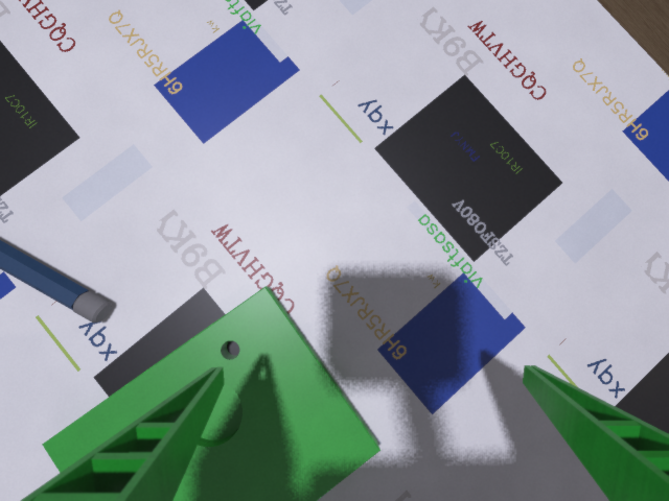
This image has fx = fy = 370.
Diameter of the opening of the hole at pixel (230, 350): 8 mm
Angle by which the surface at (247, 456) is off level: 0°
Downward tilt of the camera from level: 83°
